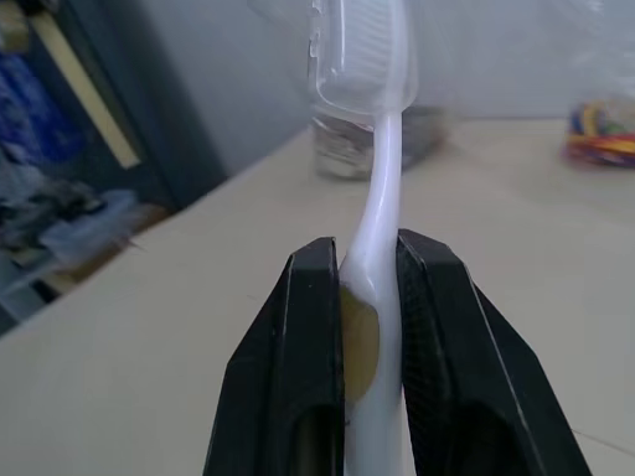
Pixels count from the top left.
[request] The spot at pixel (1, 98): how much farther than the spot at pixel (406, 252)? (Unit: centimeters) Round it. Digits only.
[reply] 95
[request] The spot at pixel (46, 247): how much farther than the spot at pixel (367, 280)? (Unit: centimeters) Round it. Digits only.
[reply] 98
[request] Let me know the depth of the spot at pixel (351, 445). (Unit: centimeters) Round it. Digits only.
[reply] 8
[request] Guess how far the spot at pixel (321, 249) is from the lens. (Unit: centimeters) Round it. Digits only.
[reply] 8
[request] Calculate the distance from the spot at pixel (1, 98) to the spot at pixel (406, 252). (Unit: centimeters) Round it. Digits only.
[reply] 120
